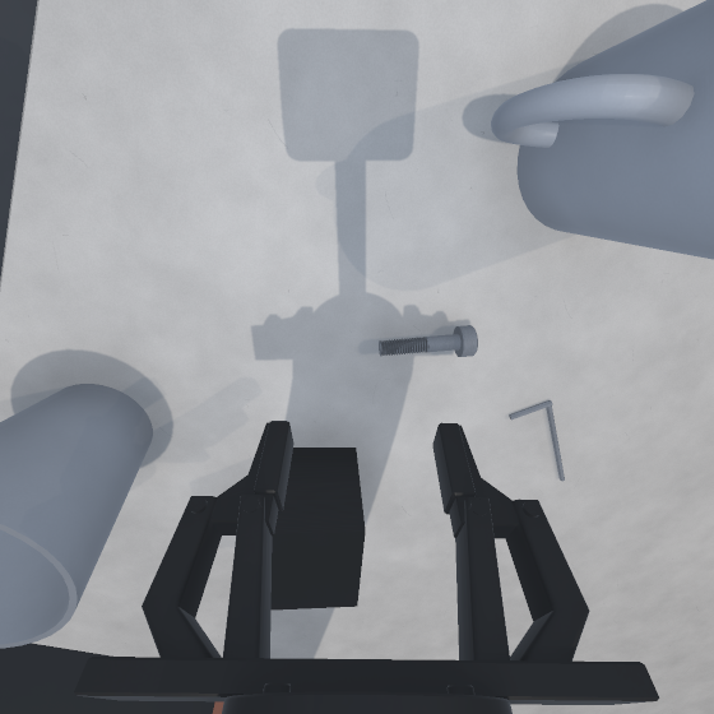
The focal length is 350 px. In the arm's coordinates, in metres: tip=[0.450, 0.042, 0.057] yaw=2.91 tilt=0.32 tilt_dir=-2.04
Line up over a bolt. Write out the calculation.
Bolt: at (457, 342)
Spot straight below the gripper: (348, 332)
Error right in the image ≈ 0.064 m
Error up in the image ≈ -0.001 m
Image right, in the arm's axes = (cos(yaw), sin(yaw)) = (cos(2.91), sin(2.91)) = (-0.973, 0.230)
Image up, in the arm's axes = (-sin(yaw), cos(yaw)) = (-0.230, -0.973)
Move = error right × image right + error up × image up = 0.064 × (-0.973, 0.230) + (-0.001) × (-0.230, -0.973) = (-0.062, 0.016) m
New position = tip + move = (0.450, 0.042) + (-0.062, 0.016) = (0.388, 0.058) m
Distance to move = √((-0.062)² + 0.016²) = 0.064 m
Already lined up (within 0.02 m)? 0.064 ≥ 0.02, so no
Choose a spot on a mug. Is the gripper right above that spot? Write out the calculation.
Mug: at (625, 157)
Spot straight below the gripper: (348, 332)
Error right in the image ≈ 0.087 m
Error up in the image ≈ 0.091 m
Image right, in the arm's axes = (cos(yaw), sin(yaw)) = (cos(2.91), sin(2.91)) = (-0.973, 0.230)
Image up, in the arm's axes = (-sin(yaw), cos(yaw)) = (-0.230, -0.973)
Move = error right × image right + error up × image up = 0.087 × (-0.973, 0.230) + 0.091 × (-0.230, -0.973) = (-0.106, -0.069) m
New position = tip + move = (0.450, 0.042) + (-0.106, -0.069) = (0.344, -0.027) m
Distance to move = √((-0.106)² + (-0.069)²) = 0.126 m
Lined up (within 0.02 m)? 0.126 ≥ 0.02, so no
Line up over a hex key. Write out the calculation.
Hex key: at (552, 429)
Spot straight below the gripper: (348, 332)
Error right in the image ≈ 0.150 m
Error up in the image ≈ -0.077 m
Image right, in the arm's axes = (cos(yaw), sin(yaw)) = (cos(2.91), sin(2.91)) = (-0.973, 0.230)
Image up, in the arm's axes = (-sin(yaw), cos(yaw)) = (-0.230, -0.973)
Move = error right × image right + error up × image up = 0.150 × (-0.973, 0.230) + (-0.077) × (-0.230, -0.973) = (-0.128, 0.109) m
New position = tip + move = (0.450, 0.042) + (-0.128, 0.109) = (0.322, 0.151) m
Distance to move = √((-0.128)² + 0.109²) = 0.168 m
Already lined up (within 0.02 m)? 0.168 ≥ 0.02, so no
